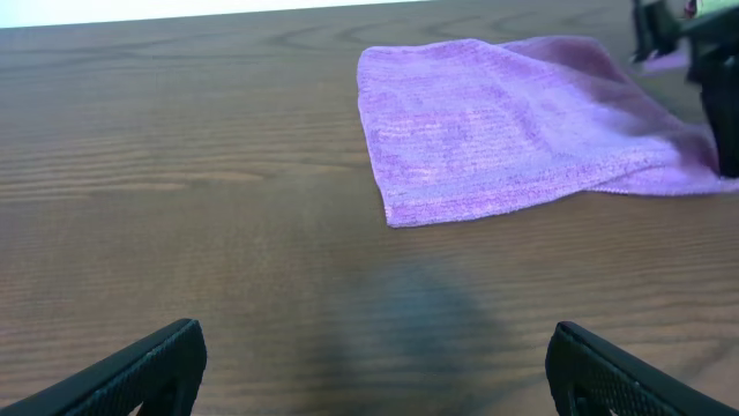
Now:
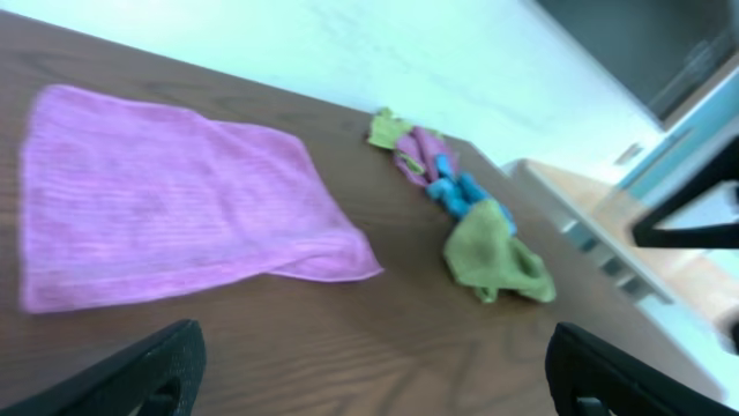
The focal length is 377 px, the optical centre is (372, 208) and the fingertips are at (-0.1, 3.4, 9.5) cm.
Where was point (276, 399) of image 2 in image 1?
[623, 327]
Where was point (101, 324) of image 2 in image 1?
[442, 236]
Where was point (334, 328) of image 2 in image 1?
[690, 253]
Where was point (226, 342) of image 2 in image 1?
[556, 260]
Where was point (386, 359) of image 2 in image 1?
out of view
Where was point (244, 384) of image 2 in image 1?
[581, 305]
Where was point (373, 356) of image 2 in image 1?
out of view
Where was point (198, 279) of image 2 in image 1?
[517, 197]
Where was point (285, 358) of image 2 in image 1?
[627, 284]
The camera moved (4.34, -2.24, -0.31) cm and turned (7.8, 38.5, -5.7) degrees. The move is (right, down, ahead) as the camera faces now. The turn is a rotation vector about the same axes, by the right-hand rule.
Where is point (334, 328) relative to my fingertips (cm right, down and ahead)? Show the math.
In image 1: (690, 253)
Lens distortion: too large to triangulate
Depth ≈ 33.6 cm
Right of the camera = (x - centre x) * depth / focal length = (334 - 372) * 33.6 / 377 = -3.4 cm
Down from the camera = (y - centre y) * depth / focal length = (328 - 208) * 33.6 / 377 = 10.7 cm
From the fingertips = (right, down, depth) - fingertips = (-3.4, 10.7, 33.6) - (-0.1, 3.4, 9.5) = (-3.3, 7.3, 24.1) cm
Would the fingertips close on that exact spot? no
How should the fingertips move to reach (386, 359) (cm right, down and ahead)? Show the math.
In image 1: out of view, so can't triangulate
Depth ≈ 34.0 cm
Right of the camera = (x - centre x) * depth / focal length = (386 - 372) * 34.0 / 377 = 1.3 cm
Down from the camera = (y - centre y) * depth / focal length = (359 - 208) * 34.0 / 377 = 13.6 cm
From the fingertips = (right, down, depth) - fingertips = (1.3, 13.6, 34.0) - (-0.1, 3.4, 9.5) = (1.4, 10.2, 24.5) cm
Would the fingertips close on that exact spot? no
